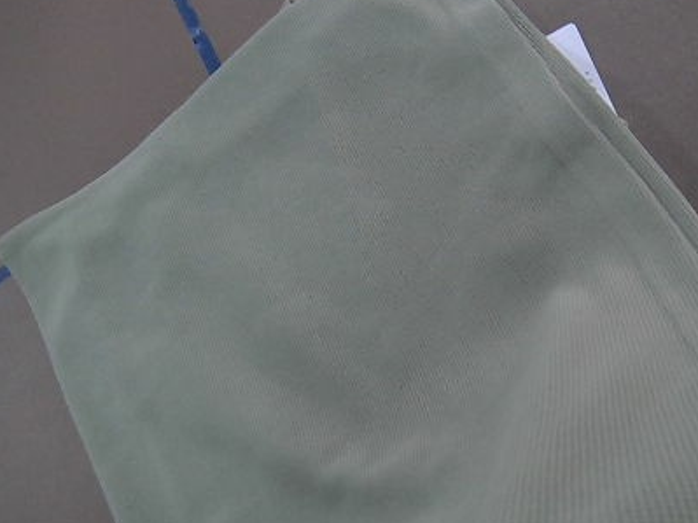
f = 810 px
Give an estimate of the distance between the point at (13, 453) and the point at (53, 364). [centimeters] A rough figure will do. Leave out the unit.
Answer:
6
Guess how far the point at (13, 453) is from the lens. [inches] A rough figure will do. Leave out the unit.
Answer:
20
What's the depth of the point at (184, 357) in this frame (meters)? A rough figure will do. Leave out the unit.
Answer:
0.46
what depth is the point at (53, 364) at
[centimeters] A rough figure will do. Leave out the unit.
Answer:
51
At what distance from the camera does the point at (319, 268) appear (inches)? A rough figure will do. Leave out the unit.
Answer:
17
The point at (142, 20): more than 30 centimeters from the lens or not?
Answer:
Yes
